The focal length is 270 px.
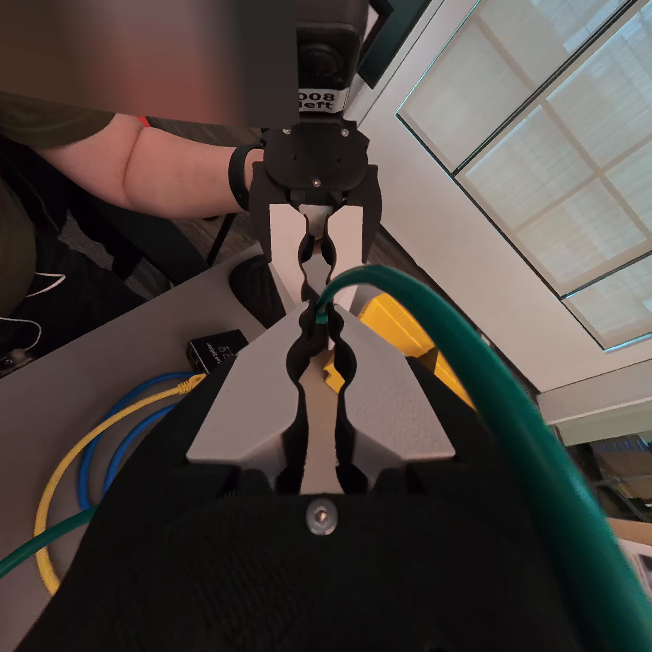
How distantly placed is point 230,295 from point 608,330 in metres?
3.541

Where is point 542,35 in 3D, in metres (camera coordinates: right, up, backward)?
(1.440, 1.935, -1.822)

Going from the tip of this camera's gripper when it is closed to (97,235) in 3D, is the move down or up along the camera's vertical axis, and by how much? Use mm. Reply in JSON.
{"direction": "up", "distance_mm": 201}

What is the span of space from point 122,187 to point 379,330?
458 mm

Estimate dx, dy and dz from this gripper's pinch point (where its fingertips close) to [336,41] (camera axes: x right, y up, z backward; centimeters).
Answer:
(0.6, 11.1, 3.6)

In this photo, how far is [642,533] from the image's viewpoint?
0.328m

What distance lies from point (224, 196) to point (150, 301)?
5.96 inches

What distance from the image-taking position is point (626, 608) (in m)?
0.033

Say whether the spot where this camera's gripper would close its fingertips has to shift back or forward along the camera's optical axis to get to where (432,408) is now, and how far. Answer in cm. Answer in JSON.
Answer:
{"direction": "back", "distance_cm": 7.7}

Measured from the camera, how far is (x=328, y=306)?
132 mm

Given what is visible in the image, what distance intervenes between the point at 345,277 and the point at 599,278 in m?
3.325

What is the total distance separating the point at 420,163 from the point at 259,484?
2.871 m

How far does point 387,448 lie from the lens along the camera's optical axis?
0.217ft

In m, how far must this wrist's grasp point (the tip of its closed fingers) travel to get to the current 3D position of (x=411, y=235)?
2.845

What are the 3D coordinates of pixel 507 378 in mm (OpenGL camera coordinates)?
(29, -8, -43)

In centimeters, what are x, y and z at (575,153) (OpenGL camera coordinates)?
(187.9, 129.6, -205.8)

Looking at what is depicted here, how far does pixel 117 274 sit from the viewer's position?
0.608 m

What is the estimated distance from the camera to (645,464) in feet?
8.220

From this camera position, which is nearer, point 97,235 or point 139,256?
point 139,256

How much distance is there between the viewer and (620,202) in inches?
82.82

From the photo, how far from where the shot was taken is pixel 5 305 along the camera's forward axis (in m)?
0.305

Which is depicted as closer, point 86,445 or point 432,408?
point 432,408

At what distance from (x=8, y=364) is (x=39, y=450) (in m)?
0.170

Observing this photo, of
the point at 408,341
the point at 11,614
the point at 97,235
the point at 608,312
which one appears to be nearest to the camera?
the point at 11,614

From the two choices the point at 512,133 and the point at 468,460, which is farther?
the point at 512,133

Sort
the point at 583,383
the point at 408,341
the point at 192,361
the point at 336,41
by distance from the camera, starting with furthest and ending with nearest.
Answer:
1. the point at 583,383
2. the point at 408,341
3. the point at 192,361
4. the point at 336,41

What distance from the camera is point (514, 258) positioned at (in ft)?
8.206
